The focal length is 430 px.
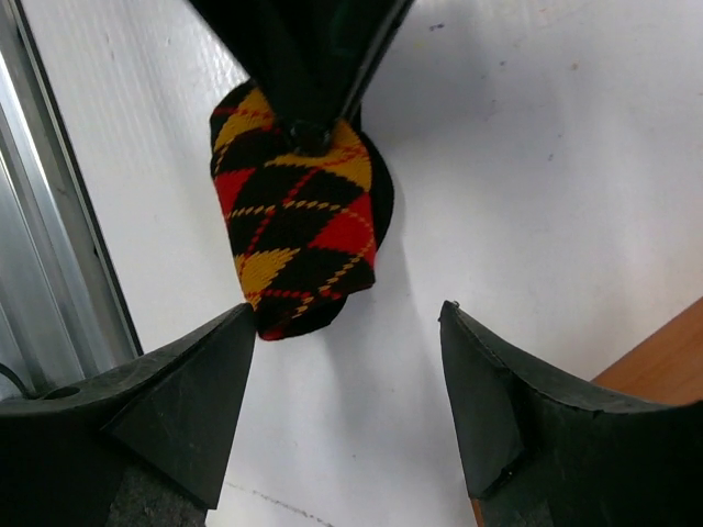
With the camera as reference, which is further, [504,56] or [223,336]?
[504,56]

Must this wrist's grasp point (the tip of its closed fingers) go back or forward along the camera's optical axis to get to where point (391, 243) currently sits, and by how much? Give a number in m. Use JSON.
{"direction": "forward", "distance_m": 0.057}

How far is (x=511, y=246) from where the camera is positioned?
8.03 inches

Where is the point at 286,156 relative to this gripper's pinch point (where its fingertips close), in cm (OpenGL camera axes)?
(-2.1, 5.6, -0.6)

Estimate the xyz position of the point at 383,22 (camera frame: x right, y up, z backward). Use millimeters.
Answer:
(6, 61, -109)

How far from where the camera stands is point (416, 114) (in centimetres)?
19.6

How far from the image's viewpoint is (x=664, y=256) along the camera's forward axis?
201 mm

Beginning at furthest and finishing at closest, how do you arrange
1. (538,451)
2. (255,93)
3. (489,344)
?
(255,93) > (489,344) > (538,451)

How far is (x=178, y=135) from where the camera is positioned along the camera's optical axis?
203 mm

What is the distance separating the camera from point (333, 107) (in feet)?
0.458

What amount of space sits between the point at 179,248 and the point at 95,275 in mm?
48

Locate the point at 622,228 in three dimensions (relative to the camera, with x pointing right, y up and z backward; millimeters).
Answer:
(123, 15, -200)

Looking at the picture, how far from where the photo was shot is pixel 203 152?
0.669 feet

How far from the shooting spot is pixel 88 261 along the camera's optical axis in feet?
0.709

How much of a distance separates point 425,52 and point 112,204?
166mm

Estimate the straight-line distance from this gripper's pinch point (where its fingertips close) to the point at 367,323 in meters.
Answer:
0.066

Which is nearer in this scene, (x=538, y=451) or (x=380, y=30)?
(x=538, y=451)

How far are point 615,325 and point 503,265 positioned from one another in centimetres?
6.3

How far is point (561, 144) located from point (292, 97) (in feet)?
0.413

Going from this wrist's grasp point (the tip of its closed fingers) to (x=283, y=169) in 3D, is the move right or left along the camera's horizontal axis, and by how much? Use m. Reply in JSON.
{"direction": "left", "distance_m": 0.022}

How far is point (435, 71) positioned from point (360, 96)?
0.206 ft

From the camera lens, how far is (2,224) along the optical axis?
0.697 feet

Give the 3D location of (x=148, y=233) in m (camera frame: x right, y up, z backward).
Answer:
(-0.104, 0.014, -0.212)

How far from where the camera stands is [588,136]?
7.65 inches

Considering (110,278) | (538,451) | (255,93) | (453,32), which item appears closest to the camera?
(538,451)

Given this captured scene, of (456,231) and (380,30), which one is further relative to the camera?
(456,231)

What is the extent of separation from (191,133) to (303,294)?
110mm
